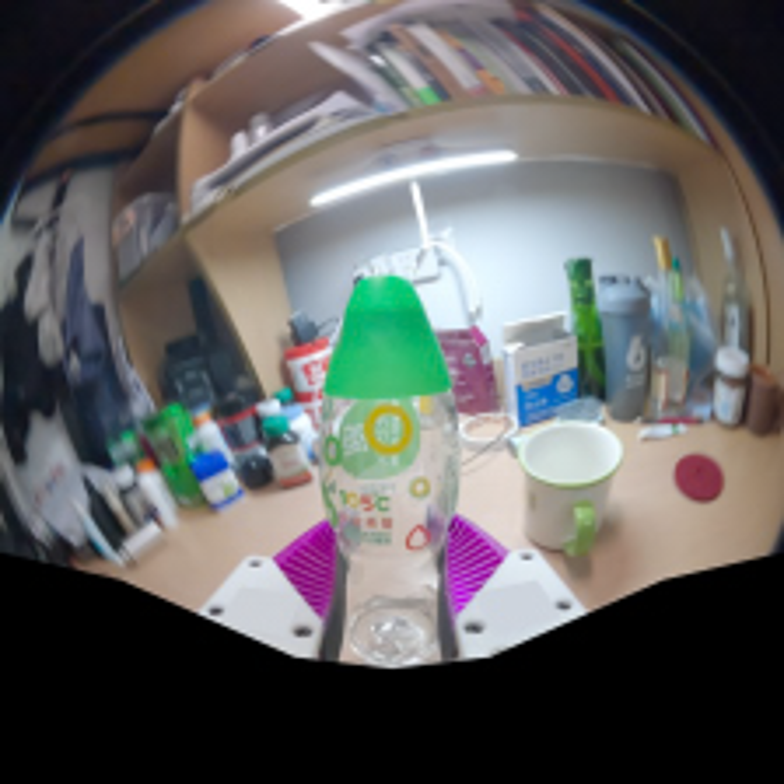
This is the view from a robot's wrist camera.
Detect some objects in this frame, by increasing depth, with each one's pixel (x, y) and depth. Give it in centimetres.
1. white mug with green handle: [568, 467], 26.9 cm
2. gray shaker bottle: [624, 306], 31.1 cm
3. green bottle: [579, 271], 40.0 cm
4. blue and white box: [540, 355], 42.3 cm
5. maroon package: [467, 351], 49.3 cm

